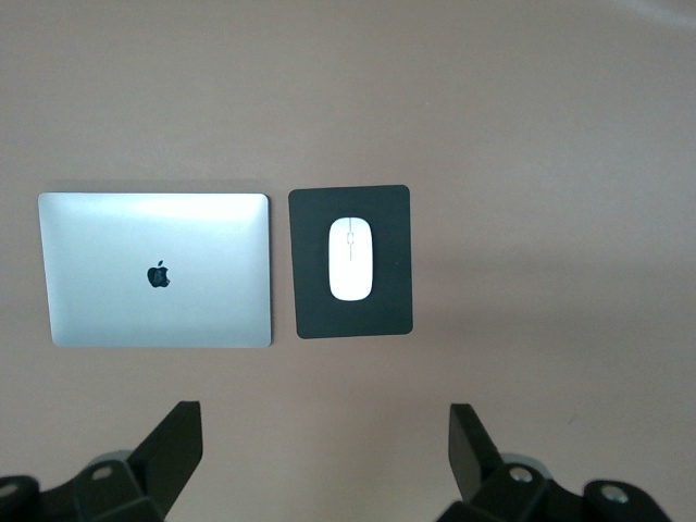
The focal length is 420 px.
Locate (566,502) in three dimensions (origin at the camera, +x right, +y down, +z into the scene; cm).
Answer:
(5.2, 5.8, 10.2)

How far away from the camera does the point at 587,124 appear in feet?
1.865

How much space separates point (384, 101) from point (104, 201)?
0.395 m

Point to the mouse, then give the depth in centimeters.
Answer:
(351, 258), 56.4 centimeters

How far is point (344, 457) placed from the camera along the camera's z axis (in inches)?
24.61

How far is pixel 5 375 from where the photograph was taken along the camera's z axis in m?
0.592

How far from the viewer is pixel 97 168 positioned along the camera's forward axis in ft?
1.828

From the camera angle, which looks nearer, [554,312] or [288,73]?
[288,73]

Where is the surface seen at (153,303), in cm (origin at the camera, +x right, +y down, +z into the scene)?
(-27.2, 5.3, 57.8)

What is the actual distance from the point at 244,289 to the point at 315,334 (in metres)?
0.118

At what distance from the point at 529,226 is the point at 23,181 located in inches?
27.07

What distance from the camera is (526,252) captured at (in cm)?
59.0

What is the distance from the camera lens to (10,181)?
0.556 metres

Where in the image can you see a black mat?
[351,317]

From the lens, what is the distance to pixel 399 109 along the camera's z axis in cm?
55.8

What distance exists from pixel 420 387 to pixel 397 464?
0.126 m

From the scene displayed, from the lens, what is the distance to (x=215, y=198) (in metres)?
0.561

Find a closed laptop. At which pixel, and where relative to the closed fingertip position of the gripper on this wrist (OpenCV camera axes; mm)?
(207, 298), offset (-188, -17, 415)

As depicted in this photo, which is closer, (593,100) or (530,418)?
(593,100)
